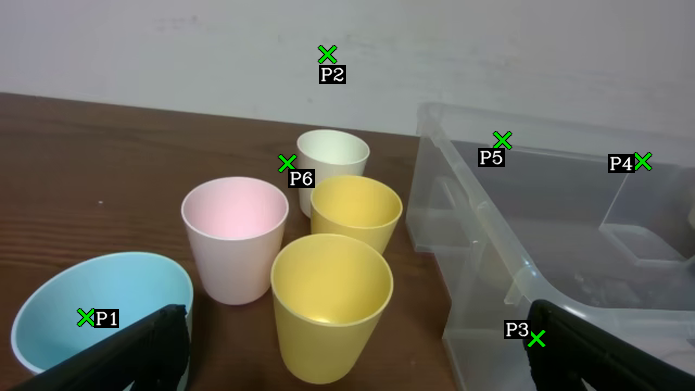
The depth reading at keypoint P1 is 19.9 cm.
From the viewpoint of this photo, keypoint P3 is 9.0 cm away.
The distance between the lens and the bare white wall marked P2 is 54.0 cm.
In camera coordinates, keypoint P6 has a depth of 48.4 cm.
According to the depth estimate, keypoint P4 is 42.1 cm from the camera.
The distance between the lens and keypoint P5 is 39.1 cm.
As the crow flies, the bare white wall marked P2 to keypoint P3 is 52.4 cm.
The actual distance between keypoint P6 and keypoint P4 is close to 44.3 cm.
